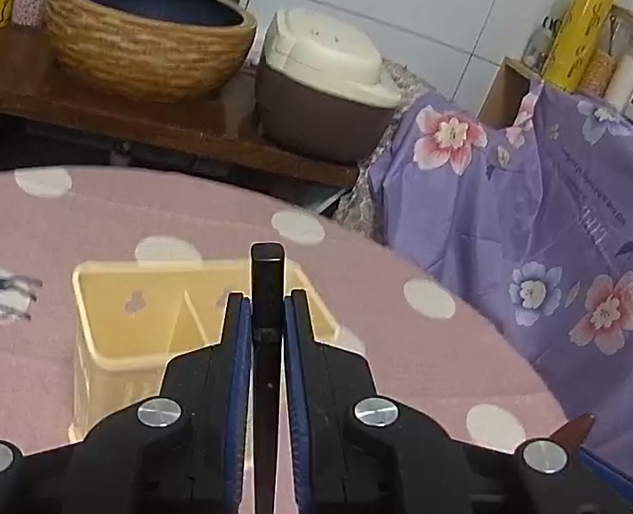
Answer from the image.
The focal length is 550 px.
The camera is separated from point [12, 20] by 90 centimetres.
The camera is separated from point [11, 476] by 7 centimetres.
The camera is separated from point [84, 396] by 28 centimetres.
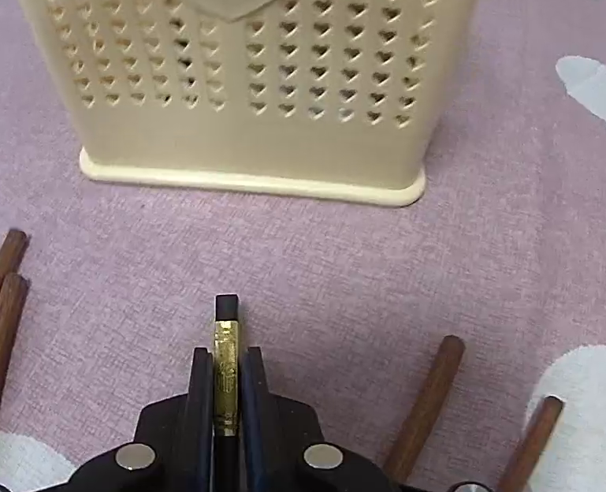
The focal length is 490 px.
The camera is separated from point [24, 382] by 13 centimetres.
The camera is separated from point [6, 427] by 12 centimetres.
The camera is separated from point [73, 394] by 13 centimetres.
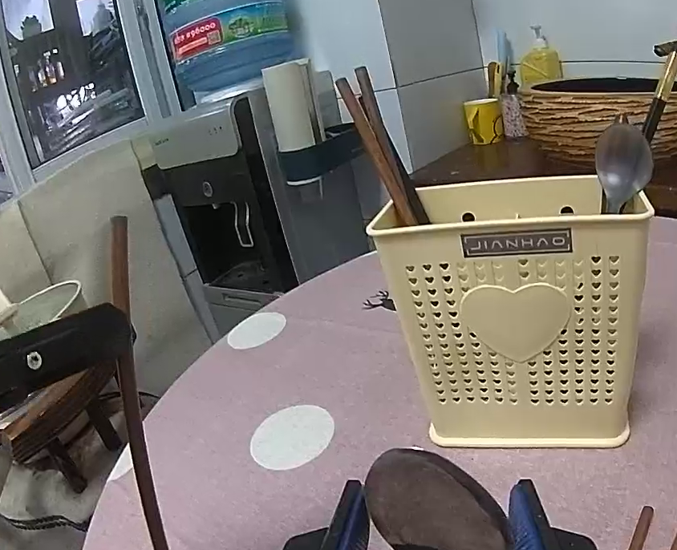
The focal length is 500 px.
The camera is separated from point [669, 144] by 67 centimetres.
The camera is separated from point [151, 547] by 30 centimetres.
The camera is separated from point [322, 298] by 56 centimetres.
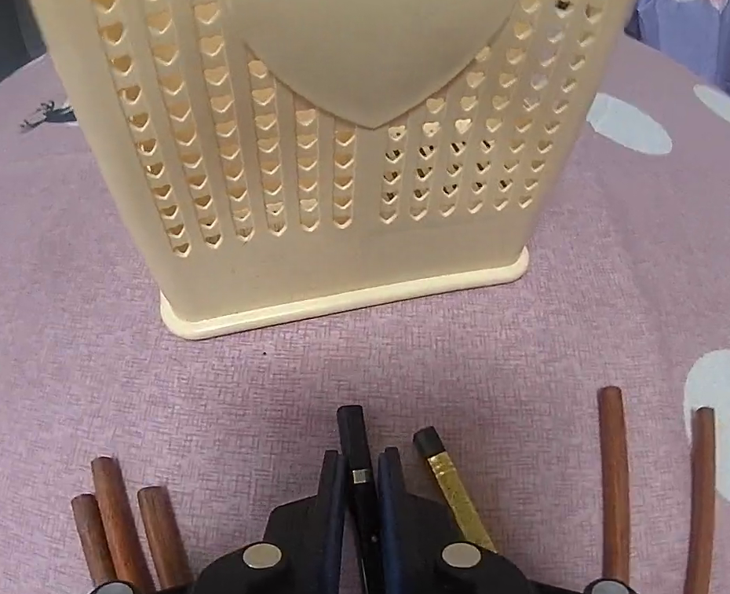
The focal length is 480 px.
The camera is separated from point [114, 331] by 15 centimetres.
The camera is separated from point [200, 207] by 11 centimetres.
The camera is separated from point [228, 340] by 15 centimetres.
